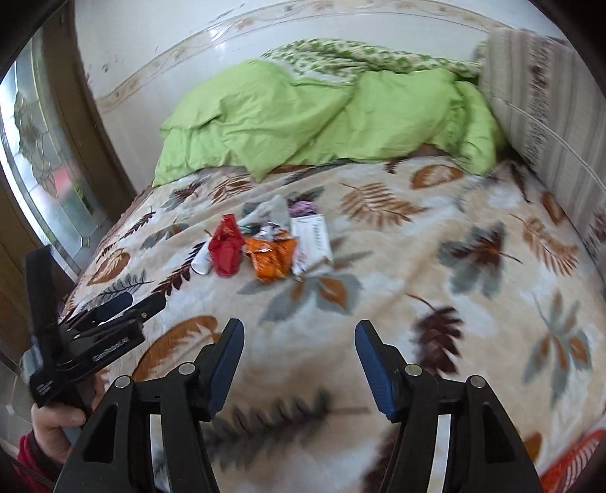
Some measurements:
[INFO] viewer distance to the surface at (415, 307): 23 centimeters
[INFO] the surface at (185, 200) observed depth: 56 centimeters
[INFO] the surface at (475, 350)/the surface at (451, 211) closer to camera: the surface at (475, 350)
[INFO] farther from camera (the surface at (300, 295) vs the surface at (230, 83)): the surface at (230, 83)
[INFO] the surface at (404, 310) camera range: 23 centimeters
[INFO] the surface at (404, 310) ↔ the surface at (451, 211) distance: 19 centimeters
